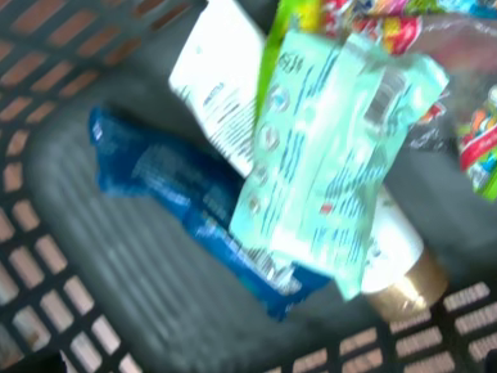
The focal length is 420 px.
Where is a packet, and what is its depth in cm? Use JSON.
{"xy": [351, 94], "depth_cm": 18.4}
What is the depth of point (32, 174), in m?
0.297
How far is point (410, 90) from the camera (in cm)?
18.4
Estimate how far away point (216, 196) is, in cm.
25.5
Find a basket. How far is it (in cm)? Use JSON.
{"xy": [14, 266], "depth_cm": 26.8}
